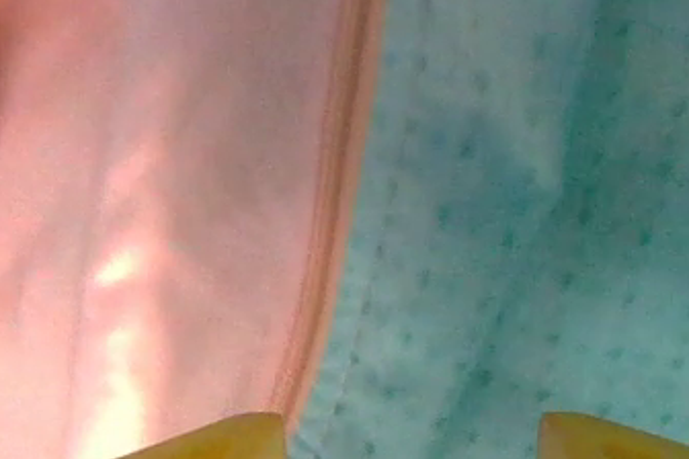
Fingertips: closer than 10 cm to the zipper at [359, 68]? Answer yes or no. yes
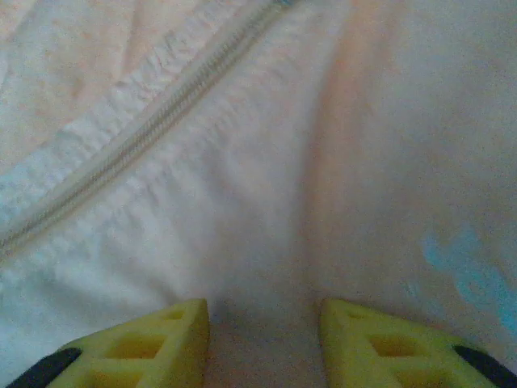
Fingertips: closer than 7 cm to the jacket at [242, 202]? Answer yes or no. yes
